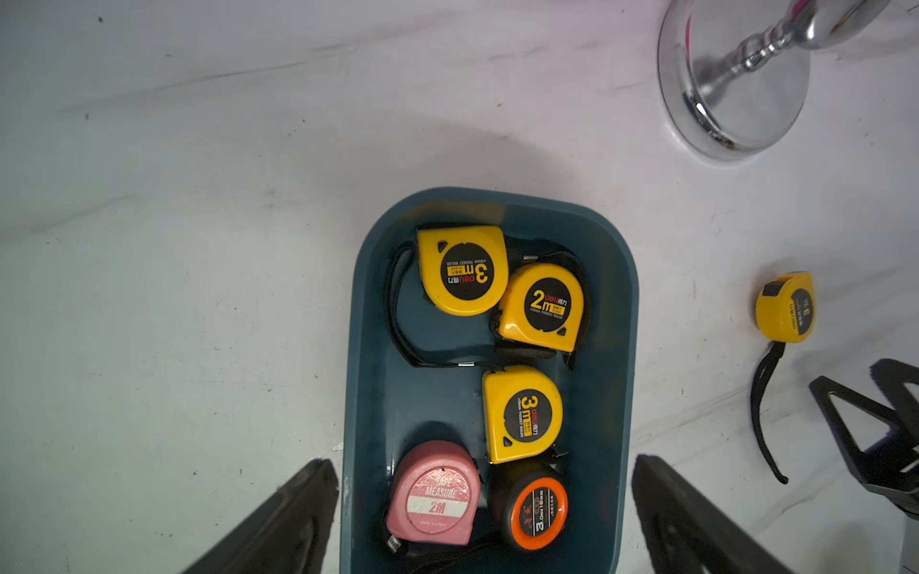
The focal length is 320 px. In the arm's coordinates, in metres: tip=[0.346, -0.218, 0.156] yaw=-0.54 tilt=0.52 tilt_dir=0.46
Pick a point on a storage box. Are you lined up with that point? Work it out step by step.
Storage box: at (424, 400)
Going straight down, the gripper lands at: (415, 359)
Gap right in the image ≈ 0.007 m
Gap up in the image ≈ -0.029 m
Image right, in the arm's axes = (cos(yaw), sin(yaw)) = (cos(-0.54), sin(-0.54)) = (0.858, -0.514)
Image up, in the arm's axes = (-sin(yaw), cos(yaw)) = (0.514, 0.858)
Move = gap right × image right + gap up × image up = 0.007 × (0.858, -0.514) + (-0.029) × (0.514, 0.858) = (-0.009, -0.028) m
New position = tip + move = (0.346, -0.218) + (-0.009, -0.028) = (0.337, -0.246) m
Distance to move = √((-0.009)² + (-0.028)²) = 0.029 m
Lined up (within 0.02 m)? 0.029 ≥ 0.02, so no
